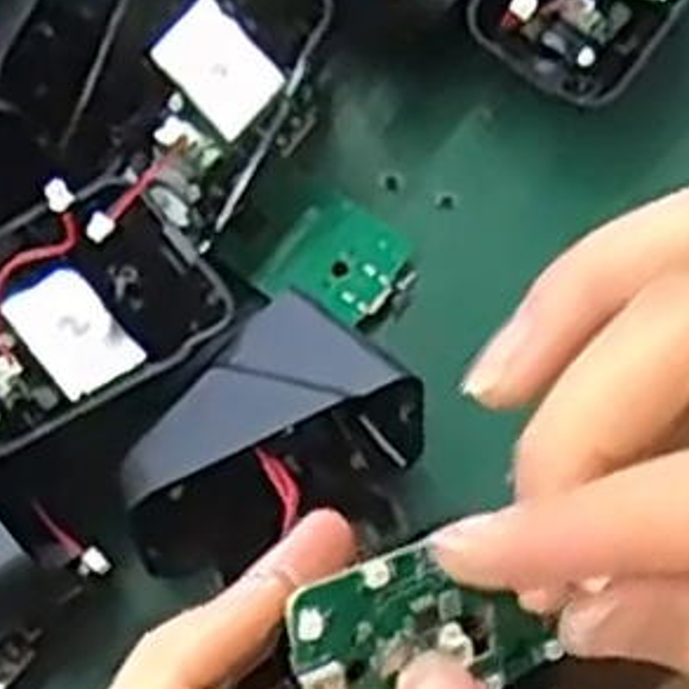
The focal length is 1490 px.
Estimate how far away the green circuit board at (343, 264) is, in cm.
35.7
